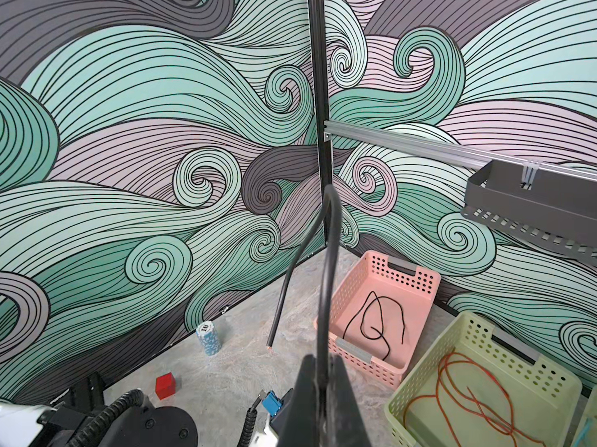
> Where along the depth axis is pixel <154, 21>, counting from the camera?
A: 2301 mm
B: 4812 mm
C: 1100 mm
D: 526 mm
D
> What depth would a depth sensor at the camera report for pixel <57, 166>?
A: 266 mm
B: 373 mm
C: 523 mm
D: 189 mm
C
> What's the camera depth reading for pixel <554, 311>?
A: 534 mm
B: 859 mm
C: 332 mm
A
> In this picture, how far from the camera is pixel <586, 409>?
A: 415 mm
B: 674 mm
A
